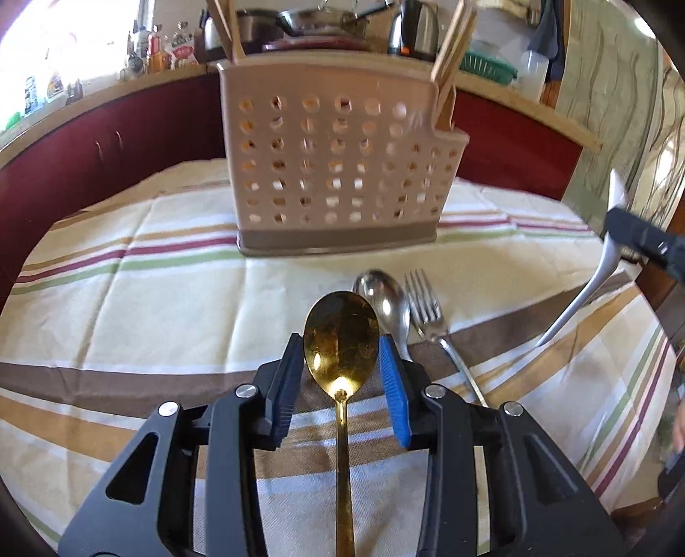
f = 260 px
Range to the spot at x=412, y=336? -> 16.8 centimeters.
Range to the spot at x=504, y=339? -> 17.1 centimeters.
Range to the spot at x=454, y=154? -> 18.2 centimeters.
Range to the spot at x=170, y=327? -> 15.1 centimeters.
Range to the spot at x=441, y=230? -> 26.3 centimeters.
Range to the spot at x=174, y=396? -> 11.9 centimeters.
